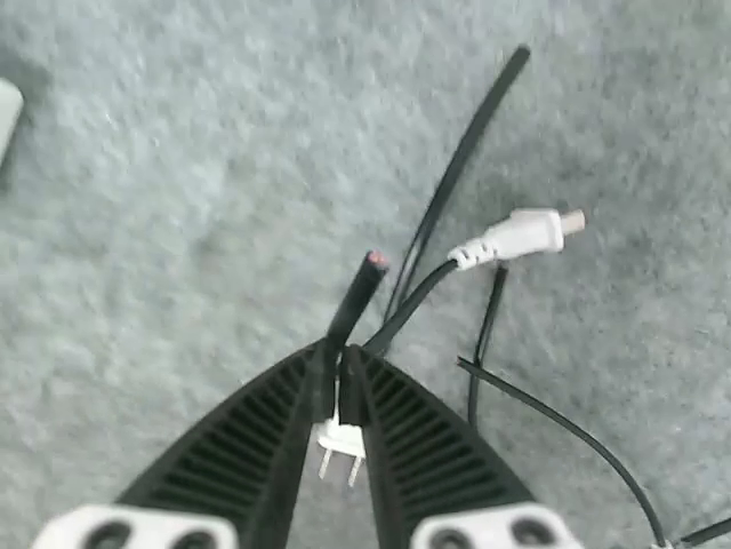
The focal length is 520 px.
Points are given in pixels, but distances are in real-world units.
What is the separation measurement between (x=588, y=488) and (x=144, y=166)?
0.237m

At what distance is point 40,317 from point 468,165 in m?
0.176

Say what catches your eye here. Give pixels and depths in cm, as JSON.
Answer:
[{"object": "white two-prong plug", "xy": [344, 442], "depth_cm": 22.0}]

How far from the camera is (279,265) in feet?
0.673

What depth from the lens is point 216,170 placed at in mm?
195

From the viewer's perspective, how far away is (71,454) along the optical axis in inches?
8.45

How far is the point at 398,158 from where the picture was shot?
20.0 cm

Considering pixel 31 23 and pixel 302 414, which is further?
pixel 31 23

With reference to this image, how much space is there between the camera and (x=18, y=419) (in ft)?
0.686

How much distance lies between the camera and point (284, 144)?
0.641 ft

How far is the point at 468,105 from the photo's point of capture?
0.651 ft

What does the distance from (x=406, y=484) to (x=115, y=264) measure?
15.6 cm

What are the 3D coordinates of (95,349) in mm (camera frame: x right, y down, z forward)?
(-104, 32, 206)

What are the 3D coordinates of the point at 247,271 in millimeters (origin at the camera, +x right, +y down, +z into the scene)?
(-44, 1, 204)

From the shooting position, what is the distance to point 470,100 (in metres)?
0.198

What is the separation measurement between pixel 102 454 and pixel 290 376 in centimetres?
14.7

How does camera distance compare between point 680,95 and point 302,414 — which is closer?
point 302,414

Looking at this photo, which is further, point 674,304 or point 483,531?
point 674,304
